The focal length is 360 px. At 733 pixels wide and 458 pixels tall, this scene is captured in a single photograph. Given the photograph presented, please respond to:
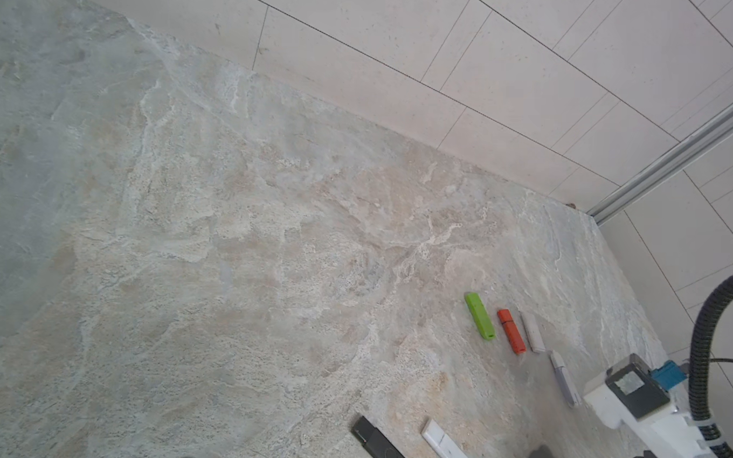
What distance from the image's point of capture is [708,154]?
708mm

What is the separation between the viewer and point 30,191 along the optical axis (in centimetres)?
27.0

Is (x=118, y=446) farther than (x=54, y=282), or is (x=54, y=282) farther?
(x=54, y=282)

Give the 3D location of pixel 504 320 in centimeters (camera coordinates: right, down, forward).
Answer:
(17.2, 10.9, 44.0)

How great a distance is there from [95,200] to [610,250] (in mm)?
847

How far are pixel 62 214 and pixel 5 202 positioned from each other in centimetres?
3.2

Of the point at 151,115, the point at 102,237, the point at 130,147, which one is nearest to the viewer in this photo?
the point at 102,237

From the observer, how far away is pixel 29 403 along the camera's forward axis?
20.1cm

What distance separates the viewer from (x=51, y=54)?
349 millimetres

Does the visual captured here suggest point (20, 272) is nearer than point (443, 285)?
Yes

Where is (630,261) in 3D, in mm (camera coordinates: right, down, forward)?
(574, 68, 774)

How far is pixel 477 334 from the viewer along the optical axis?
40.8 cm

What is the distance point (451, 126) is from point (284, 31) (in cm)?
29.1

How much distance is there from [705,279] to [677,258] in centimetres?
5.8

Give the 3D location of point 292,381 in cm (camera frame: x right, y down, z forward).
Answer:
(-5.9, 11.4, 27.9)

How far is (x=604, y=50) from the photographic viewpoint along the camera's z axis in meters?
0.55

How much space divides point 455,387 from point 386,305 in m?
0.10

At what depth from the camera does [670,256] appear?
717mm

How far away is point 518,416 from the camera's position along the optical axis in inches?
14.57

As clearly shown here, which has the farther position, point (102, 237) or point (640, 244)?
point (640, 244)

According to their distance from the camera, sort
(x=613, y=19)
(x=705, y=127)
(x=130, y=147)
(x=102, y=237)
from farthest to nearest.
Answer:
(x=705, y=127)
(x=613, y=19)
(x=130, y=147)
(x=102, y=237)

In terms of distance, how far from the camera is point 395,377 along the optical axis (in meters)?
0.33

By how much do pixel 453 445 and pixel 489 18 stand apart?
48.4 centimetres
